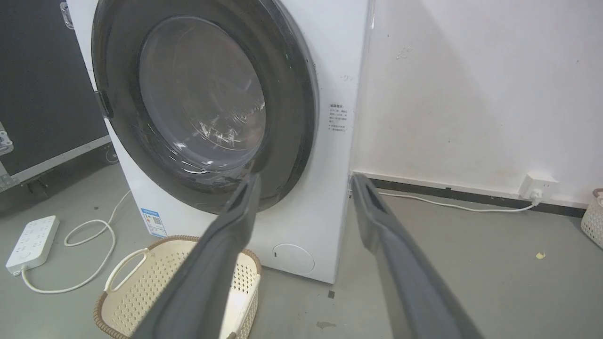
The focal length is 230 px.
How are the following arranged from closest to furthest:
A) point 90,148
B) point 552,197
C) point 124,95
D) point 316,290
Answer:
point 124,95
point 316,290
point 552,197
point 90,148

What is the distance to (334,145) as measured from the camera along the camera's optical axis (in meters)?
0.418

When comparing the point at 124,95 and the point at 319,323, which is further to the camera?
the point at 319,323

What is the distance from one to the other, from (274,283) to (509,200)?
0.974 metres

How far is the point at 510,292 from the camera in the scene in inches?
23.89

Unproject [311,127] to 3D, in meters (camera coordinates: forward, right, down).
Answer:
(0.364, 0.018, -0.065)

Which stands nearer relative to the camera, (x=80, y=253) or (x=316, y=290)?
(x=316, y=290)

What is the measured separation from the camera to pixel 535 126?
0.773 m

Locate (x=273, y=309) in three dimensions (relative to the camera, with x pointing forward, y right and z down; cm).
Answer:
(58.3, -6.8, 36.2)

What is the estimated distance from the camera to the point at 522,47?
2.245 ft

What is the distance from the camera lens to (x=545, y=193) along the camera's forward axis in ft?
2.738

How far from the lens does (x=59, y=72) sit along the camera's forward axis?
90.4 centimetres

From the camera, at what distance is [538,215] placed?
0.874m

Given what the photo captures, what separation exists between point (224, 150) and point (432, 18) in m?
0.770

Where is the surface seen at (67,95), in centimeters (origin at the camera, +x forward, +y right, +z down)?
(95.2, -102.0, -32.0)

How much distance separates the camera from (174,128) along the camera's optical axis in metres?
0.554

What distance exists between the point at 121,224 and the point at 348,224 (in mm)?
850

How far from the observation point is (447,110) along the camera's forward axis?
82.5 cm

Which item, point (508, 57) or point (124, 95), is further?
point (508, 57)

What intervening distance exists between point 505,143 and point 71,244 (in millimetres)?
1587

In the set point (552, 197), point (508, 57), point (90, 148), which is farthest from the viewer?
point (90, 148)

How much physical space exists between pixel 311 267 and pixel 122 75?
62.2cm

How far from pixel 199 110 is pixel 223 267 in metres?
0.523
